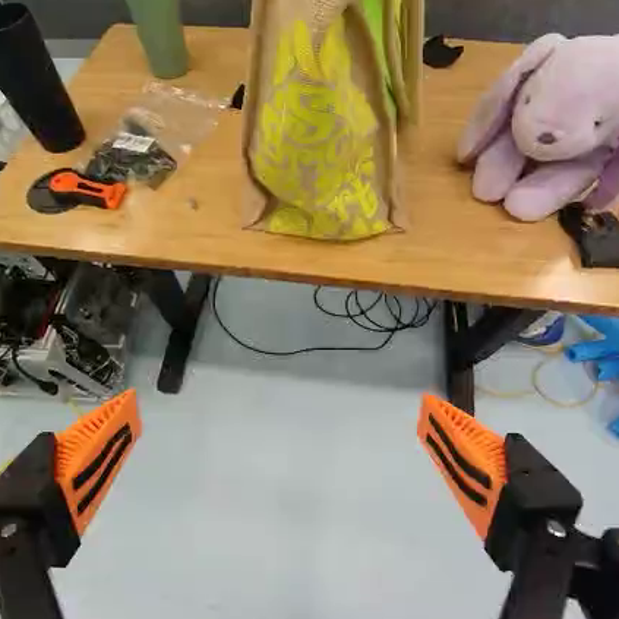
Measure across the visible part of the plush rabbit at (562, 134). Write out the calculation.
True size: about 18.8 cm
Edge pixels: (561, 34), (564, 205)
Apparent size = sqrt((564 - 561)^2 + (205 - 34)^2) = 171 px
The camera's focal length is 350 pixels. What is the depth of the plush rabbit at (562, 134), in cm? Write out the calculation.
Depth = focal length * true size / apparent size = 350 * 18.8 / 171 = 38.5 cm
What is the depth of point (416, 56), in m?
0.420
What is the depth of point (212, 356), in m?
1.163
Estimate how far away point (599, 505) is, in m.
0.936
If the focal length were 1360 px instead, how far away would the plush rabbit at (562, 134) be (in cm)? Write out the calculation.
Depth = focal length * true size / apparent size = 1360 * 18.8 / 171 = 149.5 cm
